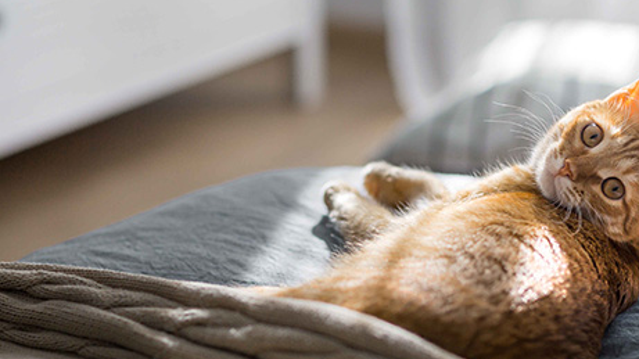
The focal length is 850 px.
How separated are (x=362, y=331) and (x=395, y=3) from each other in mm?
2609

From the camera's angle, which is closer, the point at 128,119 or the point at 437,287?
the point at 437,287

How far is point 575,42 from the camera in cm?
217

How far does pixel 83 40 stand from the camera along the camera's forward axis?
2324 millimetres

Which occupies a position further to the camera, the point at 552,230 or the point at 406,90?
the point at 406,90

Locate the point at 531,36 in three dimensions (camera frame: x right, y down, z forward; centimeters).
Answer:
(57, -38, 230)

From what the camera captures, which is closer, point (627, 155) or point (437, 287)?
point (437, 287)

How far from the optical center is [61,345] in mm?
862

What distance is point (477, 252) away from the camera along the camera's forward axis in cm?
90

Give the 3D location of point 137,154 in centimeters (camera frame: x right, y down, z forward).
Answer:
(-60, -8, 282)

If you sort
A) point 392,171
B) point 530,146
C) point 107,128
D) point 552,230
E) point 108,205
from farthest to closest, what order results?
1. point 107,128
2. point 108,205
3. point 530,146
4. point 392,171
5. point 552,230

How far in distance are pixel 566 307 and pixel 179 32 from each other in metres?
2.03

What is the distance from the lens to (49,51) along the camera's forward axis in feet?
7.24

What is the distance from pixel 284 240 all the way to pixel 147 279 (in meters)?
0.30

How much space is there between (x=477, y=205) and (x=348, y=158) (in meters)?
1.72

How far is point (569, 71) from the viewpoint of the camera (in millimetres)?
1882

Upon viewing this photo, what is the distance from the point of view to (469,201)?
1.19m

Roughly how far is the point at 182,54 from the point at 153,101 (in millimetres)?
632

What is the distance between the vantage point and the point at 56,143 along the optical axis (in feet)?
9.42

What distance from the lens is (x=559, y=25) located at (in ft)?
7.66

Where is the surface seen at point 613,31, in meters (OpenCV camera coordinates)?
(0.77, -0.39, 2.23)

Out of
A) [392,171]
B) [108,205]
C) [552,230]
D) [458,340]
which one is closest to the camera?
[458,340]

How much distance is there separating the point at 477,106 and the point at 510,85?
87 mm
